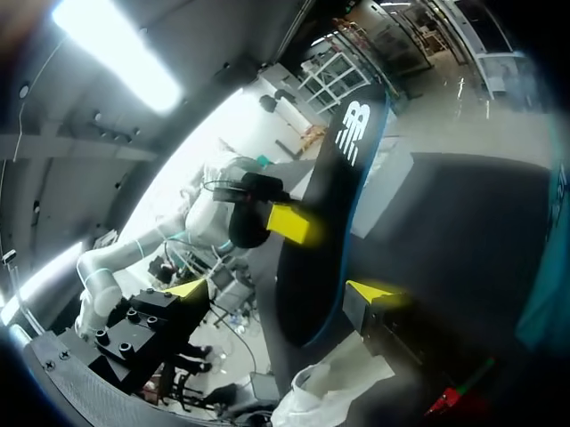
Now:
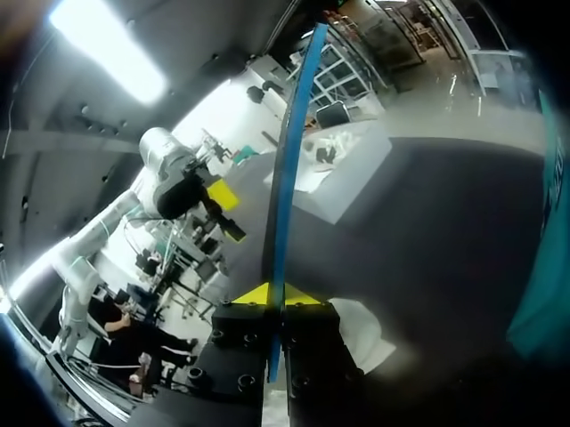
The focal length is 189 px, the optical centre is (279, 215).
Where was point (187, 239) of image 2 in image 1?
[206, 249]
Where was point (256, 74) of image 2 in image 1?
[267, 83]
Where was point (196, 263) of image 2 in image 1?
[212, 272]
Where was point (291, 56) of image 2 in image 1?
[302, 64]
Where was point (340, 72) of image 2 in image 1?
[351, 80]
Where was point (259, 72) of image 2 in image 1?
[271, 81]
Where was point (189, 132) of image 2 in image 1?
[204, 141]
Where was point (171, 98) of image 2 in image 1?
[184, 107]
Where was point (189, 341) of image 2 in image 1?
[203, 348]
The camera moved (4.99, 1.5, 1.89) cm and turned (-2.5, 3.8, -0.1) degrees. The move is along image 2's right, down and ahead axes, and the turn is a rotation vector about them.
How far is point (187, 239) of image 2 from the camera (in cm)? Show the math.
In image 1: (206, 249)
Lens distortion: too large to triangulate
Depth by eye ≈ 210.5 cm
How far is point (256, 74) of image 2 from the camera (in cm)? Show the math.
In image 1: (267, 83)
Lens distortion: too large to triangulate
Depth by eye ≈ 393.4 cm
